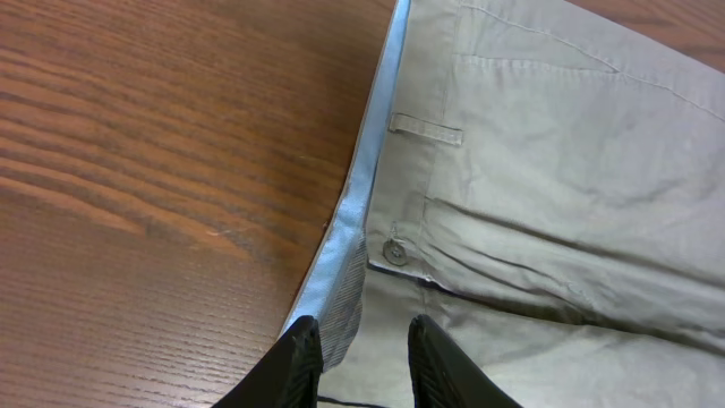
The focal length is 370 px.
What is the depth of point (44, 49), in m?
0.21
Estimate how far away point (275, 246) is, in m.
0.22
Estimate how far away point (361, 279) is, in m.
0.23
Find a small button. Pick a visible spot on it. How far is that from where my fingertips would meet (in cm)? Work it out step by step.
Where the fingertips would meet: pixel (362, 334), depth ≈ 9.5 cm
Small button: pixel (393, 251), depth ≈ 23.2 cm
Ahead = object depth - fingertip depth = 23.2 - 9.5 = 13.7 cm
Right of the fingertips ≈ 1.8 cm
Down from the fingertips ≈ -0.5 cm
Distance = √(ahead² + right² + down²) = √(13.7² + 1.8² + (-0.5)²) = 13.8 cm
